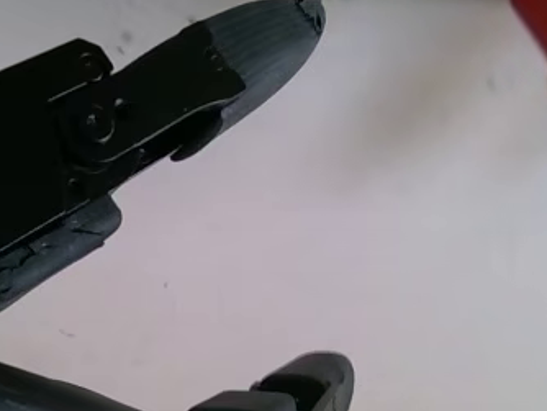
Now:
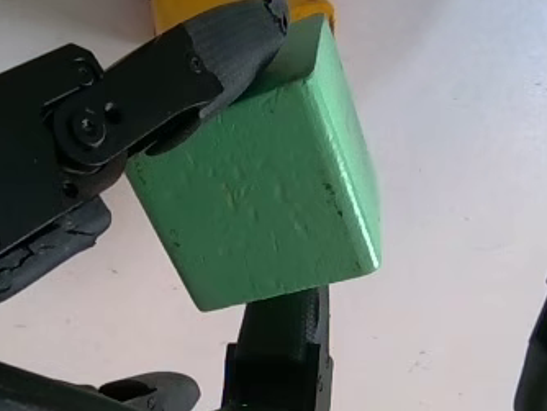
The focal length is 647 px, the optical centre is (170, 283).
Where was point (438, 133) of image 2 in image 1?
out of view
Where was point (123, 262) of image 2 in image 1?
[401, 169]
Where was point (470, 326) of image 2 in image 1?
out of view
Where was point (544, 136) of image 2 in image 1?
out of view
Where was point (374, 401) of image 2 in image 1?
out of view
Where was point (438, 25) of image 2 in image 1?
out of view
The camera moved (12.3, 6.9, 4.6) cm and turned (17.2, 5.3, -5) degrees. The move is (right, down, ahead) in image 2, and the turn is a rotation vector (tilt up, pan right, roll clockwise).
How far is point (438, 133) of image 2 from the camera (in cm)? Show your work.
Same point in image 1: out of view, so can't triangulate
Estimated depth ≈ 30.2 cm
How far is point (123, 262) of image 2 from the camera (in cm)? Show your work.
Same point in image 1: (401, 169)
Lens distortion: small
Corrected for the turn = (401, 169) rotated by (-17.2, -5.3, 5) degrees = (335, 383)
Disparity in x = 335 − 123 = 212 px
Pixels from centre = 335 − 170 = 165 px
Depth = (focal length × move right − pixels from centre × move ahead) / disparity = (647 × 12.3 − 165 × 4.6) / 212 = (7958.1 − 759) / 212 = 7199.1 / 212 = 34.0 cm
